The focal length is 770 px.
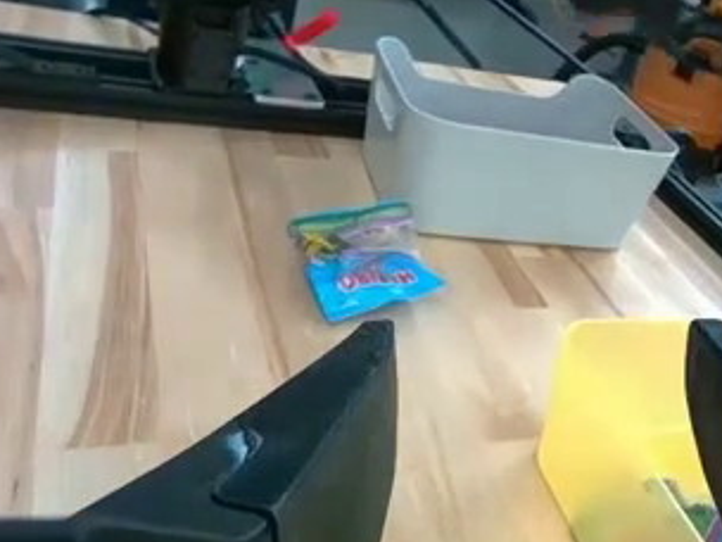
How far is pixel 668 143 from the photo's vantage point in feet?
1.640

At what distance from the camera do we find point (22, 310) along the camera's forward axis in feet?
1.200

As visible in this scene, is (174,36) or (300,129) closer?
(174,36)

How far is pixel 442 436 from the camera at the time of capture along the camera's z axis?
34.7 centimetres

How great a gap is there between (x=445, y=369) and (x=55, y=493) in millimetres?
176

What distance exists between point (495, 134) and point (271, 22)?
221 mm

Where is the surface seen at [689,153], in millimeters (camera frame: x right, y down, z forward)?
(1314, -470, 2926)

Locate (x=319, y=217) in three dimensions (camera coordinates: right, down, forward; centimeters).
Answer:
(-2.3, -3.2, 46.6)

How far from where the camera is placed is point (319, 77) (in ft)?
1.941

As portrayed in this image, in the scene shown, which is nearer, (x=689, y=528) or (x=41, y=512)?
(x=689, y=528)

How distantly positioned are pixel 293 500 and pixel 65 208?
0.402 m

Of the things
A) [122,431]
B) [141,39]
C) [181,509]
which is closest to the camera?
[181,509]

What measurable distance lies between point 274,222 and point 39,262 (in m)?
0.126

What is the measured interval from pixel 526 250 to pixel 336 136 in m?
0.170

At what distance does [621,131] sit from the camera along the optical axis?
1.871 feet

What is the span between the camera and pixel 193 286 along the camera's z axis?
0.403m

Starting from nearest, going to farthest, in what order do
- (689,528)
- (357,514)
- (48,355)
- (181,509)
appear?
(181,509)
(357,514)
(689,528)
(48,355)

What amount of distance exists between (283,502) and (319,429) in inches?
0.50

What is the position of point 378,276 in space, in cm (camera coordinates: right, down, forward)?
(1.1, 0.3, 41.4)

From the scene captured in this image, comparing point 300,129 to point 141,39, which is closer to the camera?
point 300,129

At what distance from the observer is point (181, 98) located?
535 mm

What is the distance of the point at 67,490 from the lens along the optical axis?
0.966ft

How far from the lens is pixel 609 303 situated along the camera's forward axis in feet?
1.536
